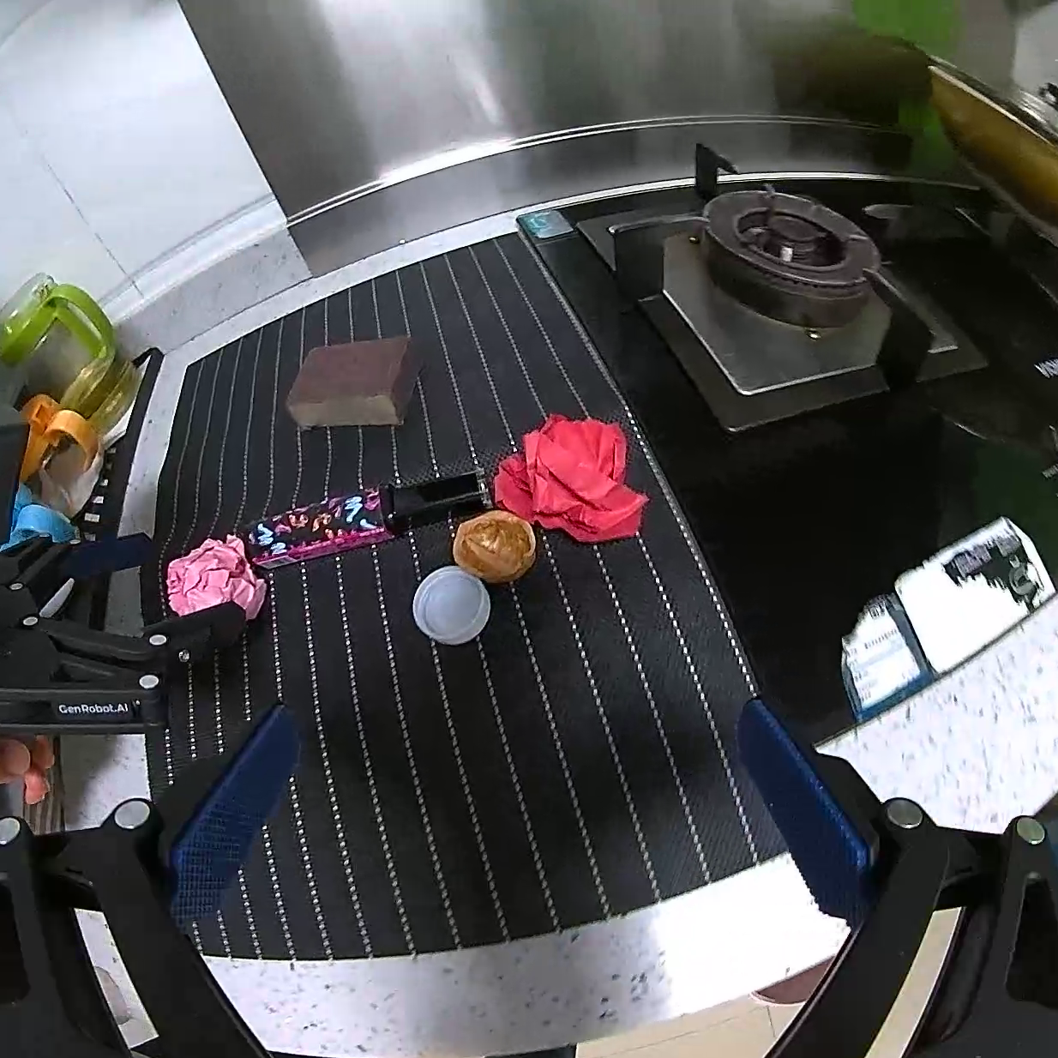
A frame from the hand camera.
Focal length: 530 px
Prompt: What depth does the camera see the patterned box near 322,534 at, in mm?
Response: 234 mm or so.

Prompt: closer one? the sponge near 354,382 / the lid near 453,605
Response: I'd say the lid.

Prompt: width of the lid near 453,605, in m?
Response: My estimate is 0.034 m.

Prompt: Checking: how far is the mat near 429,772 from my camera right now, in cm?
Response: That's 20.1 cm.

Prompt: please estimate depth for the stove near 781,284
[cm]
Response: Approximately 23.7 cm.

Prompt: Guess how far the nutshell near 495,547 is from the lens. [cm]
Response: About 22.4 cm.

